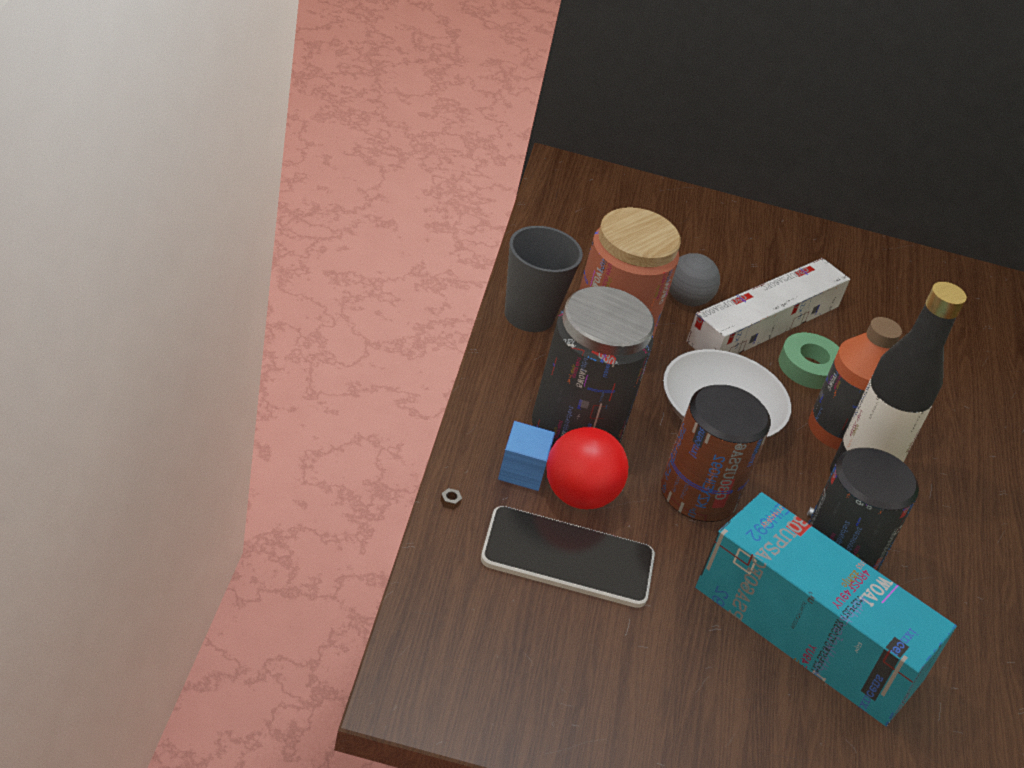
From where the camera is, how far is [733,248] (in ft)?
5.58

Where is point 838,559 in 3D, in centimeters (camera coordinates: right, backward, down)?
(27.4, -126.0, 14.7)

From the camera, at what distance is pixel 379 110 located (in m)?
3.40

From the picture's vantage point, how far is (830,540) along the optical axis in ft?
4.18

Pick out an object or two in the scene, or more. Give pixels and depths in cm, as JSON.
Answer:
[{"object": "jar", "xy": [594, 363], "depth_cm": 131.7}, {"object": "block", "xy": [526, 455], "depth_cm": 133.4}]

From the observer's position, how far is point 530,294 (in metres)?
1.49

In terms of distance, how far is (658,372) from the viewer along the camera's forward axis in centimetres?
151.5

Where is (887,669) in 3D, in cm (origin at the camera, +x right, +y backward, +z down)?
(30.1, -120.4, 22.9)

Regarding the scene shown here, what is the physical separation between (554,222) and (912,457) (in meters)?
0.47

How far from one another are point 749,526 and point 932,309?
25.0 cm

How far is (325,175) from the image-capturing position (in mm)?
3176

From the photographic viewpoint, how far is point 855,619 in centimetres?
121.3

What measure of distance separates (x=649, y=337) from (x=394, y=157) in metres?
2.03

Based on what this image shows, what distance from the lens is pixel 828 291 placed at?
1612 mm

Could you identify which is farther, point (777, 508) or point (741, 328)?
point (741, 328)

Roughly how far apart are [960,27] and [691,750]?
2.961 feet

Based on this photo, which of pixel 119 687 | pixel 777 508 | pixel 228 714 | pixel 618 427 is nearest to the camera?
pixel 777 508

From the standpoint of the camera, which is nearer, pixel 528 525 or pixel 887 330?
pixel 528 525
